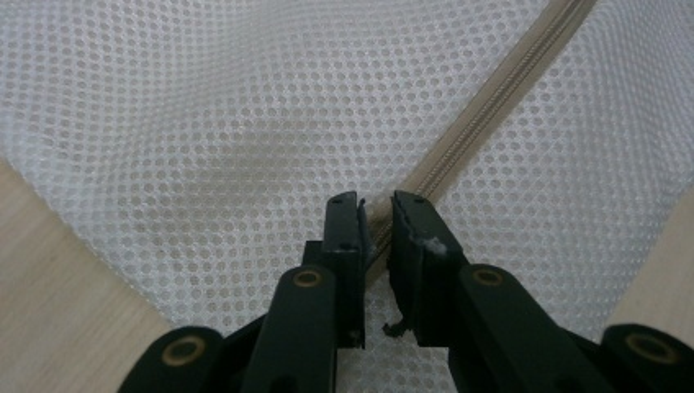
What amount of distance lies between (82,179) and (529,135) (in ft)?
0.480

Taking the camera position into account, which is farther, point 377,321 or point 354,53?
point 354,53

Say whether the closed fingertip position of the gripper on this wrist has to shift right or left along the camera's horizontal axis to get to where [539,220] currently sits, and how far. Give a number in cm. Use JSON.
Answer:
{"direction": "right", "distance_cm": 5.1}

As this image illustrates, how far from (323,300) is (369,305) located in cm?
3.7

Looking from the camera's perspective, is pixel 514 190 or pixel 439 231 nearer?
pixel 439 231

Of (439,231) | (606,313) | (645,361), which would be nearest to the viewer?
(645,361)

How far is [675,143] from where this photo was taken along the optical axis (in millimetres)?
136

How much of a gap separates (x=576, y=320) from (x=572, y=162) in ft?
0.167

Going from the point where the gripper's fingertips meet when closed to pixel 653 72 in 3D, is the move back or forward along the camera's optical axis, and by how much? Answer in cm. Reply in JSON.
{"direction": "forward", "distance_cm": 3.0}

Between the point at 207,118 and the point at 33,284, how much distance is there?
0.280 feet

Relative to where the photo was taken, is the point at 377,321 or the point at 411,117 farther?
the point at 411,117

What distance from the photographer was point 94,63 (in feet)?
0.413

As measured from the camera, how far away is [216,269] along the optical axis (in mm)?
100

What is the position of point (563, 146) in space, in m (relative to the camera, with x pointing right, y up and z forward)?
(0.074, 0.017, 0.120)

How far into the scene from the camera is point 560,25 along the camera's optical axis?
4.95 inches

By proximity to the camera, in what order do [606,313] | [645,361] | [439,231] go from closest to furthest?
[645,361]
[439,231]
[606,313]

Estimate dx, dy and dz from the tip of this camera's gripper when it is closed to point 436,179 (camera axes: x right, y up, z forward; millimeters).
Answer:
(19, 13, 2)

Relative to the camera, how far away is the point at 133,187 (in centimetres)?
10.8

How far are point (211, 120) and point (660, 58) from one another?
18.2 cm

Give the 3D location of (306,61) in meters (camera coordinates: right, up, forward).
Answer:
(-0.014, 0.048, 0.127)

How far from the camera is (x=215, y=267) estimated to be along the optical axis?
0.100 metres

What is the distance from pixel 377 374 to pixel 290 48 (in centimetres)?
11.2

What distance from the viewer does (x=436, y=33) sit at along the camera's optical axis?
13.4cm

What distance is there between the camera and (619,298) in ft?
0.379

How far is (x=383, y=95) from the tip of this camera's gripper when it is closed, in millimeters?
45

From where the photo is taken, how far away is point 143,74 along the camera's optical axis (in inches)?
5.19

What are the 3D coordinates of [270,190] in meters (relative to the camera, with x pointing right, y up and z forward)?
(-0.024, 0.002, 0.113)
